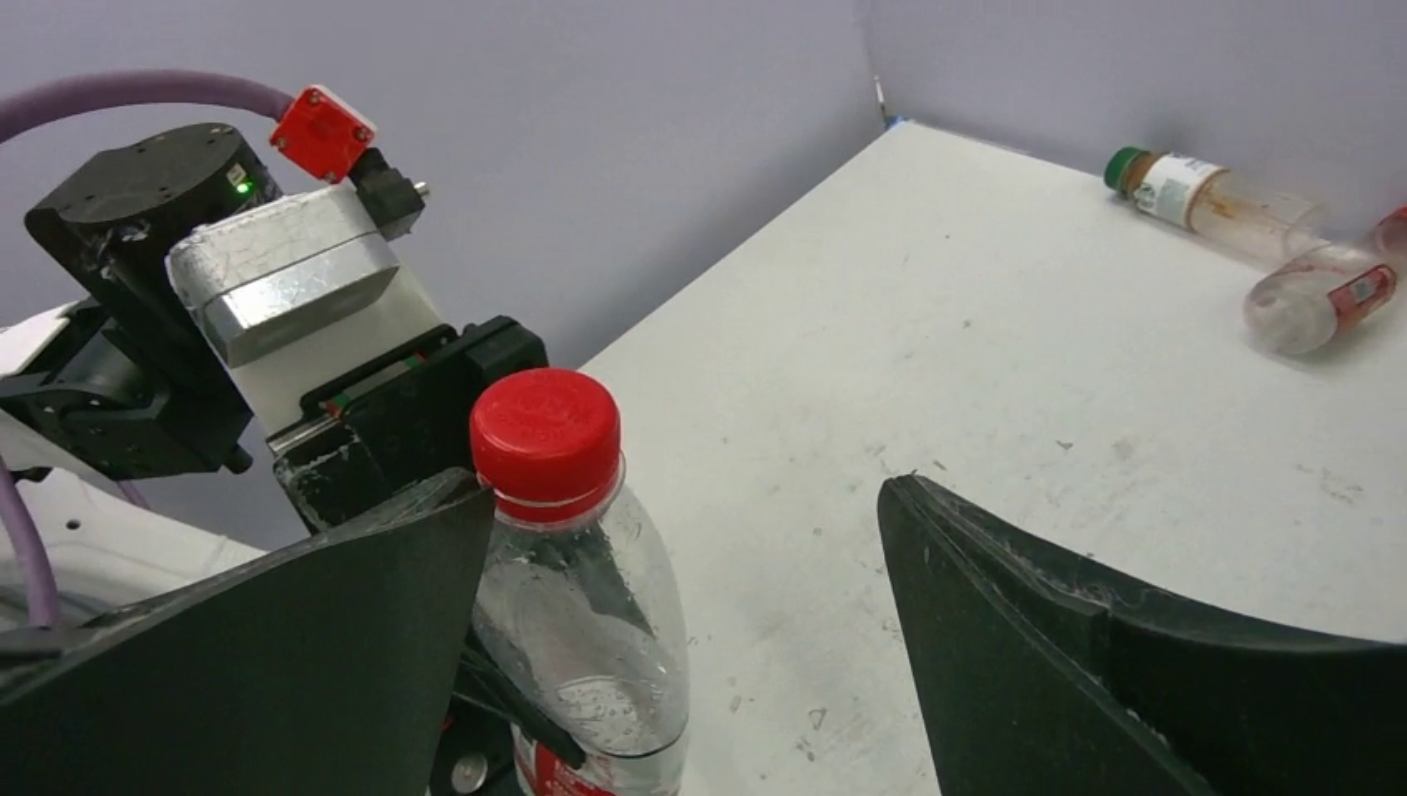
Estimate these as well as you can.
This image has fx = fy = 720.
For the bottle located at (1248, 216), the width is 2 in.
Of the two, the bottle located at (1248, 216) and the red cap located at (545, 418), the one nearest the camera is the red cap.
